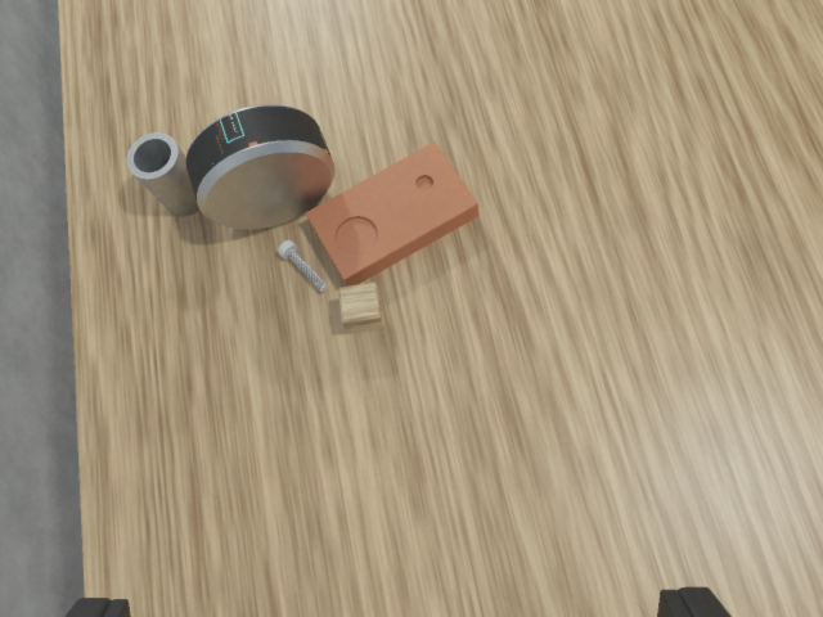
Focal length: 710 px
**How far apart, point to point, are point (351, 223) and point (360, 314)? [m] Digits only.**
0.07

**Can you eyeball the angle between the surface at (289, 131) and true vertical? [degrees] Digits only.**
52

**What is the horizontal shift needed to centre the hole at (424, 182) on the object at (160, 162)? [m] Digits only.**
0.16

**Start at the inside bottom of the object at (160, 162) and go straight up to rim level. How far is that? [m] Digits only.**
0.05

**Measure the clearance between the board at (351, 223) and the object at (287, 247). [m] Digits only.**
0.01

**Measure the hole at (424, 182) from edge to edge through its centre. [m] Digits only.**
0.01

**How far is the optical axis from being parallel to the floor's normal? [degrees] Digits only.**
20

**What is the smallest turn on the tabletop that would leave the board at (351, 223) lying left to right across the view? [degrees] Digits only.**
30

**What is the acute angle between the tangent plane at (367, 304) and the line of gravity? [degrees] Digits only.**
90

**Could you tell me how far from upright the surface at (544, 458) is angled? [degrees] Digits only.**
90

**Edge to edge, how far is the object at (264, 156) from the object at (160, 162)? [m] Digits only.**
0.01

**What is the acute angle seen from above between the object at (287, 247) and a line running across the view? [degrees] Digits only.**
48

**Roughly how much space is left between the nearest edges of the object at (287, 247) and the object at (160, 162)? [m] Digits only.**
0.07

